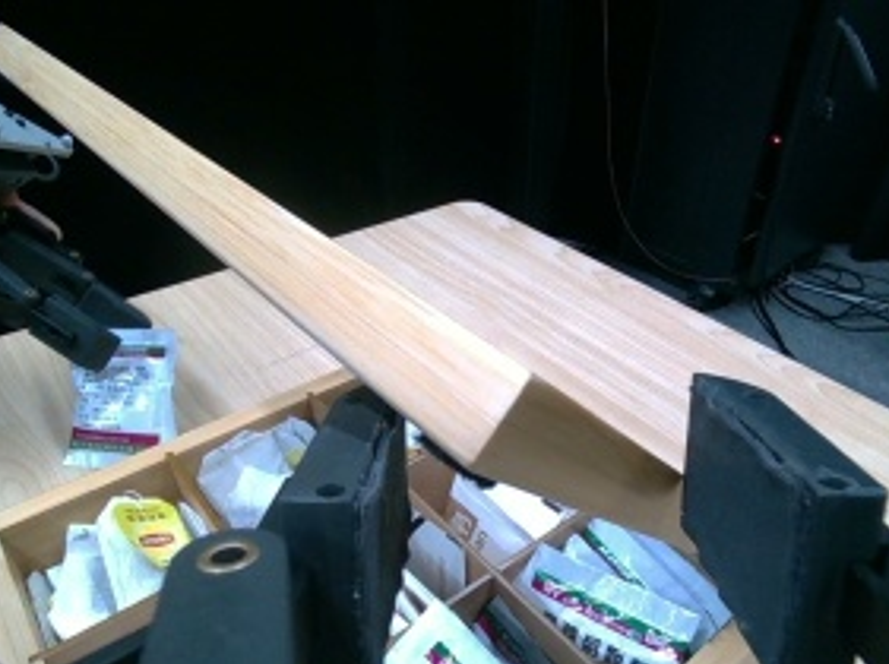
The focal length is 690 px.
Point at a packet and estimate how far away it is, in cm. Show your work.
Position in the image: (124, 393)
Edge pixels: (77, 398), (172, 398)
Size in the image = 172 - 77 = 95 px
Actual size: about 5.5 cm
Distance = focal length * actual size / size in the image = 690 * 5.5 / 95 = 39.9 cm
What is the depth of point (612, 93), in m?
1.742
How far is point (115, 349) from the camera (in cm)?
36.5
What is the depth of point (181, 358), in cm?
48.2
